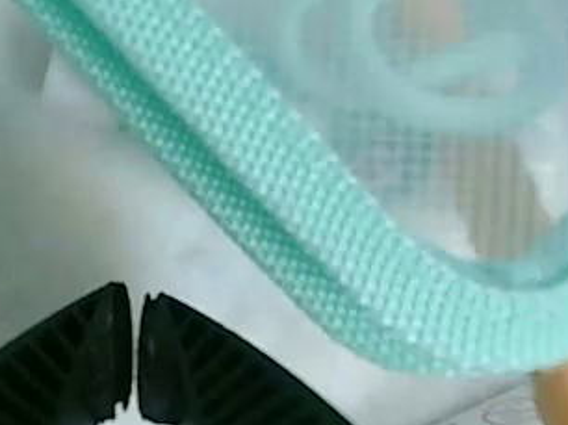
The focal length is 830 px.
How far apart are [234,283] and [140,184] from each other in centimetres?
2.6

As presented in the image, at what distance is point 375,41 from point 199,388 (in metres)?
0.071

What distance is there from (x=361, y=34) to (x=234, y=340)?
6.1 cm

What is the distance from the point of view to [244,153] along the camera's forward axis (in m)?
0.117

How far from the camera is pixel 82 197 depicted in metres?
0.156

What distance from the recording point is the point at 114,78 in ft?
0.392

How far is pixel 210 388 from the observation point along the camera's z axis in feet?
0.367

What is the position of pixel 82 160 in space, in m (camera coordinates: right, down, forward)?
(-0.038, -0.010, 0.157)

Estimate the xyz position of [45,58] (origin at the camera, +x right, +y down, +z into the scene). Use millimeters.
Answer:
(-46, -30, 157)

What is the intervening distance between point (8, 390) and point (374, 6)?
0.091 m

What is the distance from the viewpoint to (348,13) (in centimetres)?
14.9

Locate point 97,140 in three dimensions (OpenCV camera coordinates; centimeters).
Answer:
(-3.6, -1.4, 15.8)

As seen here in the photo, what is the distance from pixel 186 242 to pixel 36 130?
36 mm

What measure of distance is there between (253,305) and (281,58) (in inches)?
1.89

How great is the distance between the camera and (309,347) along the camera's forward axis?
16.4cm

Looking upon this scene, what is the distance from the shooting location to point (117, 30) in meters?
0.115

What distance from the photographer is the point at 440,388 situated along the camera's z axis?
170mm

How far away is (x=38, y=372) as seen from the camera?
0.378 ft
